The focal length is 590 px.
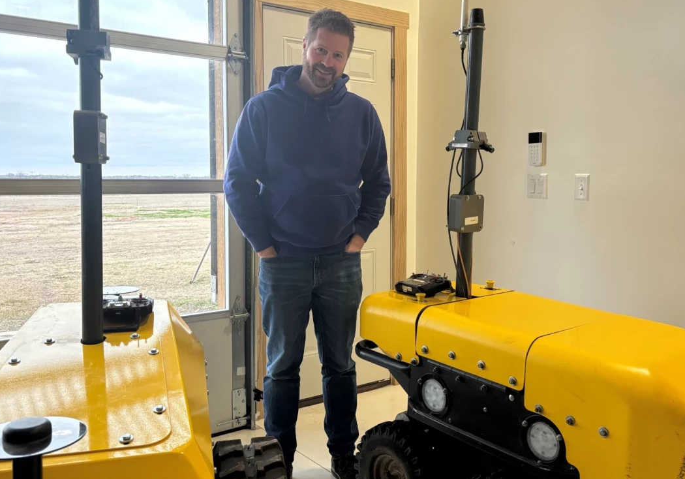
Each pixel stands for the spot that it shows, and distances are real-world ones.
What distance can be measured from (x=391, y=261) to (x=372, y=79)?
99cm

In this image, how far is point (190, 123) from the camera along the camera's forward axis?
2.65m

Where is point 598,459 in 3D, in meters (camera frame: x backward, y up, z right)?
(-1.21, -0.46, 0.54)

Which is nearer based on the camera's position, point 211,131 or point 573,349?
point 573,349

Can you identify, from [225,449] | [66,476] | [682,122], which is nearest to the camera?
[66,476]

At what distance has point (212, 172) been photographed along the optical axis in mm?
2698

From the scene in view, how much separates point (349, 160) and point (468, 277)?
0.63 metres

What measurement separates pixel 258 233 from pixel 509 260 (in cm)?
131

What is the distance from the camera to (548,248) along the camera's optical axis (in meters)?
2.56

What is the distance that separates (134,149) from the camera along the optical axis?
2.51 m

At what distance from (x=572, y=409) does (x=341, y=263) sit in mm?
1048

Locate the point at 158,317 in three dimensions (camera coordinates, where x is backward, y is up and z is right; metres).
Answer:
(-1.17, -0.15, -0.36)

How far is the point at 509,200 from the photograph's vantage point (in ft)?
8.95

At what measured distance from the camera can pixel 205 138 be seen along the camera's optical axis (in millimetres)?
2684

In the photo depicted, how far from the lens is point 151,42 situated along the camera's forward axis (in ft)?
8.11

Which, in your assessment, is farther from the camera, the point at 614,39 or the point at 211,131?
the point at 211,131

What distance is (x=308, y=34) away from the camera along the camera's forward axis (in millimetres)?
2004

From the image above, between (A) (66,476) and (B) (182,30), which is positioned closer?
(A) (66,476)

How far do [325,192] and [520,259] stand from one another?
44.2 inches

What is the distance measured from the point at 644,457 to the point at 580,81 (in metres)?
1.71

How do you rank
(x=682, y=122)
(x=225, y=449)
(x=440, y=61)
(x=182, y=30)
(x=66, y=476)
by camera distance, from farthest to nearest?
1. (x=440, y=61)
2. (x=182, y=30)
3. (x=682, y=122)
4. (x=225, y=449)
5. (x=66, y=476)

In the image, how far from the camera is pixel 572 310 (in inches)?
62.8

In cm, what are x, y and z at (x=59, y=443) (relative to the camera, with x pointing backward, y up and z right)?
(-57, -19, -27)
